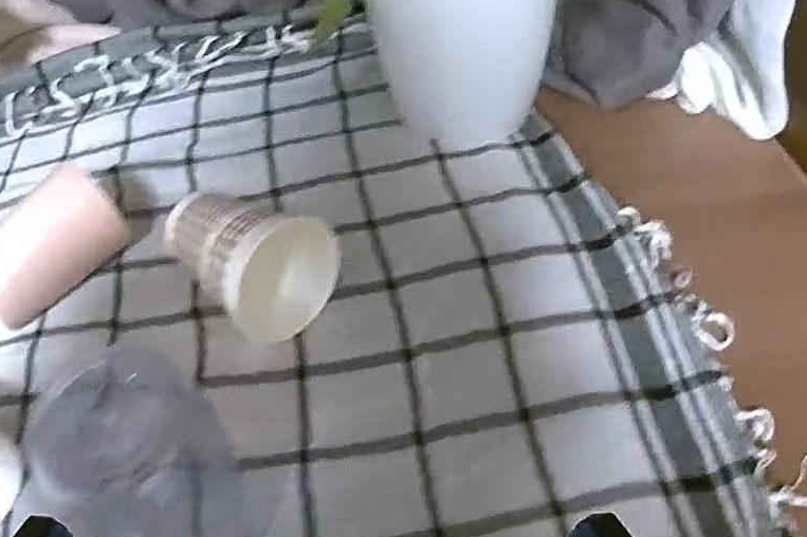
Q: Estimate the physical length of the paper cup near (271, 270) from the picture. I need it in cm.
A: ~9.7 centimeters
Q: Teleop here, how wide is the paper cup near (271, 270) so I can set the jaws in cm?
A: ~6.1 centimeters
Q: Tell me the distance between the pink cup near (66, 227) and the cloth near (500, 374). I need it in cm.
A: ~28.2 centimeters
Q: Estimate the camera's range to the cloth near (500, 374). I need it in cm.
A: ~34.5 centimeters
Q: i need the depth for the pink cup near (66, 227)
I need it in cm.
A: ~39.5 centimeters
